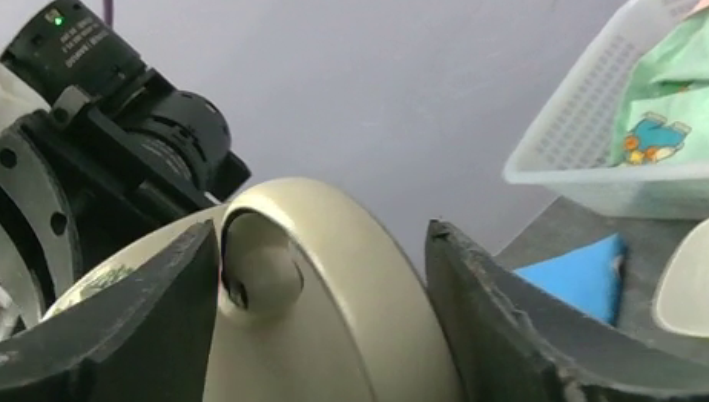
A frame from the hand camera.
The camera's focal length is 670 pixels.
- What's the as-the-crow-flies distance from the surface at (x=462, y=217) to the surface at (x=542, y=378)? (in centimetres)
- 80.4 centimetres
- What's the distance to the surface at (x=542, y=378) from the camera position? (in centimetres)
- 7.9 centimetres
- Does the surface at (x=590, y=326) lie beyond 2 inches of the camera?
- yes
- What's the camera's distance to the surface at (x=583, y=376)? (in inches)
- 2.7 inches
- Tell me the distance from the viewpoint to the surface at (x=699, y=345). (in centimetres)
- 47.4 centimetres
